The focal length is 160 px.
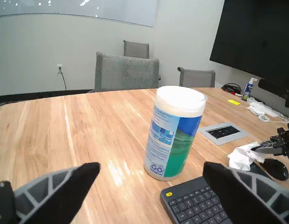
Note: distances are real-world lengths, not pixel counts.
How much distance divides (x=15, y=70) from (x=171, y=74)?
222.0 centimetres

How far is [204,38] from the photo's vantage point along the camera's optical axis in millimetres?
1705

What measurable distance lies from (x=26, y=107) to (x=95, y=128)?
329 mm

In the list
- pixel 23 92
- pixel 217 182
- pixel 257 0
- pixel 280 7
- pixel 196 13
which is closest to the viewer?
pixel 217 182

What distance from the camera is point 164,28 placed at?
2.352m

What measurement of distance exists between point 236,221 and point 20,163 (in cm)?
46.7

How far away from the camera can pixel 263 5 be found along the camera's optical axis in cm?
99.4

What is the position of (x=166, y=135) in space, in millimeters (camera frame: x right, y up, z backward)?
(45, -46, -312)

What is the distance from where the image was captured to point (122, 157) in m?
0.429

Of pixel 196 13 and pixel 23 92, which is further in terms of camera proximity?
pixel 23 92

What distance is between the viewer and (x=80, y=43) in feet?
7.354

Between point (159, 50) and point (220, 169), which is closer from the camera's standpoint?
point (220, 169)

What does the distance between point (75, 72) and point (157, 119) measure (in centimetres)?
242.3

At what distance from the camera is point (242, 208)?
0.065 m

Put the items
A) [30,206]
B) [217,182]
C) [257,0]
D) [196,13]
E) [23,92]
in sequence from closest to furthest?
[30,206]
[217,182]
[257,0]
[196,13]
[23,92]

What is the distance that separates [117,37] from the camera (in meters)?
2.422

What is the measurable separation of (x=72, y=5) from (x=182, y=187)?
253.5cm

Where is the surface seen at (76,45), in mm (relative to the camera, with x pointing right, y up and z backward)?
(-985, 972, -2225)

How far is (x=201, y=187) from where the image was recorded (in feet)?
1.117

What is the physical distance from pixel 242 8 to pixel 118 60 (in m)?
1.138

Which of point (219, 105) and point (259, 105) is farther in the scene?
point (259, 105)

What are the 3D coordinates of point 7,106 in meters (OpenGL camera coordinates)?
(-0.583, 0.033, -0.600)

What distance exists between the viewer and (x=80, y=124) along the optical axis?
1.797 ft
